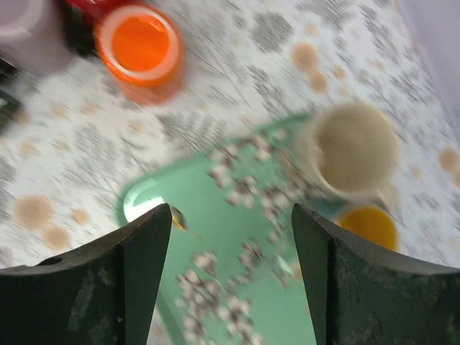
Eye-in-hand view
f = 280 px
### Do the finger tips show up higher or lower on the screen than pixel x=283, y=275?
Higher

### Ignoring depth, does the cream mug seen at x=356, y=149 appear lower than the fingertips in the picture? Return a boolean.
False

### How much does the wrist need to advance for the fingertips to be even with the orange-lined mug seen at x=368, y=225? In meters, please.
0.087

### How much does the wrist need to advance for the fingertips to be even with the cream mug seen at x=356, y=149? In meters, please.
0.137

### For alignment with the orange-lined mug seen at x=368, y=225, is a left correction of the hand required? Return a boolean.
False

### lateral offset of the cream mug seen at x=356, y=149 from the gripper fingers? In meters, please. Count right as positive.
0.137

